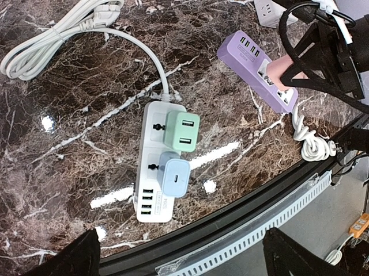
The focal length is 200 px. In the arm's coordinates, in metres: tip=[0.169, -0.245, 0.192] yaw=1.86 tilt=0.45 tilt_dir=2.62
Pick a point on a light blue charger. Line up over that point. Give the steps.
Light blue charger: at (174, 177)
Spot straight below the gripper: (141, 170)
Gap right in the image: about 0.028 m
Gap up in the image: about 0.001 m
Image right, in the arm's axes = (cos(yaw), sin(yaw)) = (cos(1.86), sin(1.86)) = (-0.285, 0.958)
Image up, in the arm's axes = (-sin(yaw), cos(yaw)) = (-0.958, -0.285)
Move = gap right * image right + gap up * image up = 0.028 * (-0.285, 0.958) + 0.001 * (-0.958, -0.285) = (-0.009, 0.027) m
New position = tip + move = (0.169, -0.245) + (-0.009, 0.027) = (0.160, -0.218) m
Length of the move = sqrt((-0.009)^2 + 0.027^2) = 0.028 m
Lined up already (within 0.02 m)? 0.028 >= 0.02, so no
